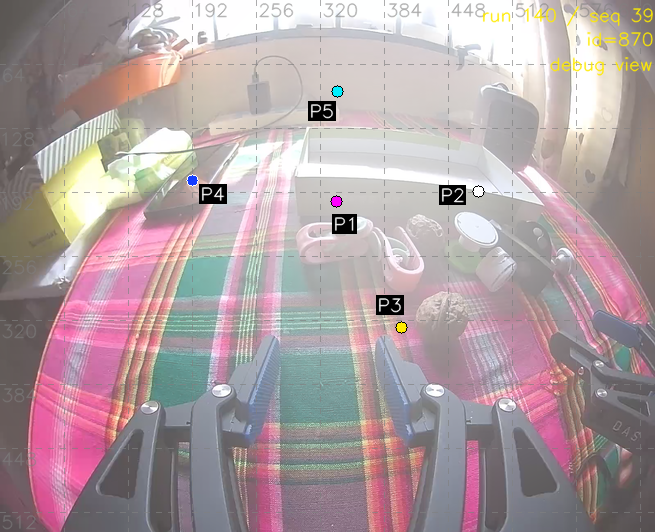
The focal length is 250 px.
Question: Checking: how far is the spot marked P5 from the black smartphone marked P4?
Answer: about 41.9 centimeters

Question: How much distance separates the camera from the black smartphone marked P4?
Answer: about 26.1 centimeters

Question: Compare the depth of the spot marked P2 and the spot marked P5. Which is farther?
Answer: the spot marked P5

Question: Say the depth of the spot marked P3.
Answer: about 13.4 centimeters

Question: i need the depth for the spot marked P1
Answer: about 18.7 centimeters

